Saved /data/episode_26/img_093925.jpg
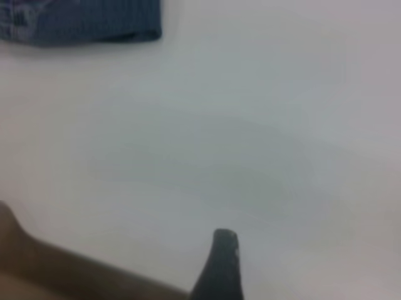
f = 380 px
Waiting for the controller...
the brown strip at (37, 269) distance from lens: 37.6 cm
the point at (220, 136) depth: 45.3 cm
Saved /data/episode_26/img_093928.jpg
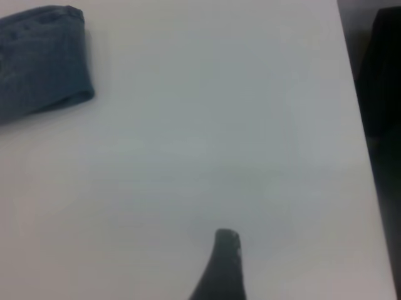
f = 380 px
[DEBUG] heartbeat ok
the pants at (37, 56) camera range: 53.6 cm
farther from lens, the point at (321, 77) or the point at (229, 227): the point at (321, 77)
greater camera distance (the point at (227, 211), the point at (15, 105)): the point at (15, 105)
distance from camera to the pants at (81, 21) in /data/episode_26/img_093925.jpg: 49.2 cm
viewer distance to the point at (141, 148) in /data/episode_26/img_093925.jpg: 44.4 cm
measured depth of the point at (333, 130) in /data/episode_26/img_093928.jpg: 49.1 cm
